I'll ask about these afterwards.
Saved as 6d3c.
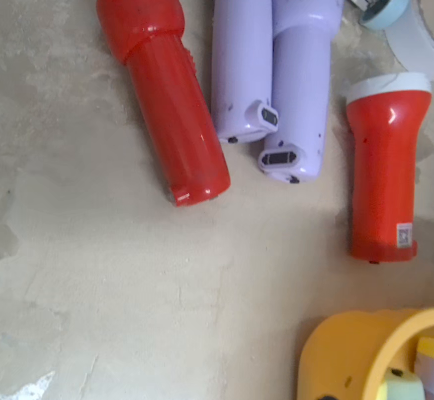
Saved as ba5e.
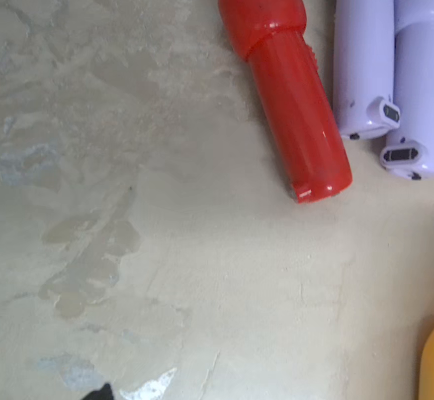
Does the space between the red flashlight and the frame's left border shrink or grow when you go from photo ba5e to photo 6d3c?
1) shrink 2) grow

1) shrink

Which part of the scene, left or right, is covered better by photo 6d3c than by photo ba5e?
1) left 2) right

2) right

